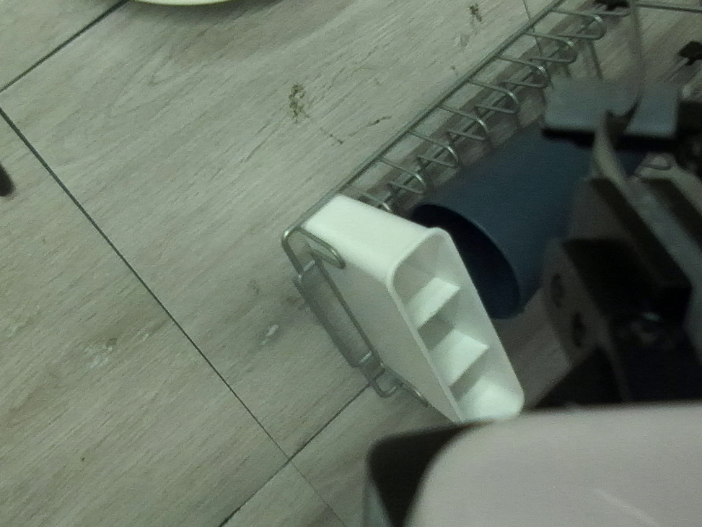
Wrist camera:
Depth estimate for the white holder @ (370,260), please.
0.403 meters.

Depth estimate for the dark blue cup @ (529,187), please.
0.456 meters.

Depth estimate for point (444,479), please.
0.081 meters.

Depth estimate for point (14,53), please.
0.350 meters.

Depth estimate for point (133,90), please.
0.387 meters.

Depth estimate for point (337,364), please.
0.532 meters.

